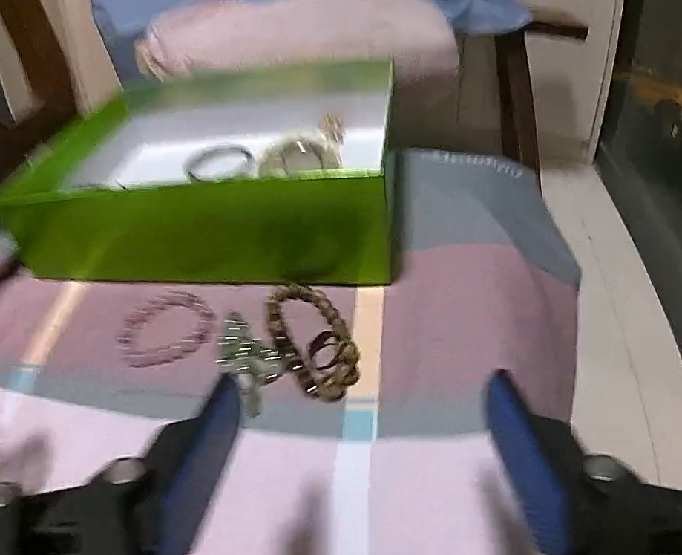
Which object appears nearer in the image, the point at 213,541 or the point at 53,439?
the point at 213,541

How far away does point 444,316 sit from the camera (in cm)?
23.5

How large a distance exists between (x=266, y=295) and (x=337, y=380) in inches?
2.97

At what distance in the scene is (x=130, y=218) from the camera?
0.244 metres

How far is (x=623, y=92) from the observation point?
0.949 m

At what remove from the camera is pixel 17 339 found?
25.2 cm

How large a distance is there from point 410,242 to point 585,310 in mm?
662

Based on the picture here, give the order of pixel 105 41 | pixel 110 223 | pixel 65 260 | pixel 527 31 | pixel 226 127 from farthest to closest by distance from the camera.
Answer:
pixel 105 41 → pixel 527 31 → pixel 226 127 → pixel 65 260 → pixel 110 223

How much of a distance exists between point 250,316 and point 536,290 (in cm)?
16.3

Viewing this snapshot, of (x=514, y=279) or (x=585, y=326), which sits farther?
(x=585, y=326)

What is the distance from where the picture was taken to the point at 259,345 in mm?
234

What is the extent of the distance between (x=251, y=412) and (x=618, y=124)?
1.196 meters

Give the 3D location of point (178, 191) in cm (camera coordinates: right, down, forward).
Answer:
(-8.6, -4.5, 22.8)

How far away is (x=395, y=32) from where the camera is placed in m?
0.433

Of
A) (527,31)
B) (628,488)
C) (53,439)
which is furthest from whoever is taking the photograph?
(527,31)

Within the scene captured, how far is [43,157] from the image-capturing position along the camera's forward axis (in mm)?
299

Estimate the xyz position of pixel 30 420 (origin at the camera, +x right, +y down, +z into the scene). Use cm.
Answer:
(-17.8, 8.2, 20.7)

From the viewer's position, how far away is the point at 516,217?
0.295 m

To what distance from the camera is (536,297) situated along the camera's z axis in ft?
0.797

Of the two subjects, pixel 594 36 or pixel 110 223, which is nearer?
pixel 110 223

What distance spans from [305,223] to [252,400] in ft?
0.305

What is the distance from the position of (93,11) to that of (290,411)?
3.498 ft

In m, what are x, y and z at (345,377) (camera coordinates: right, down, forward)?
(0.002, 0.047, 0.214)
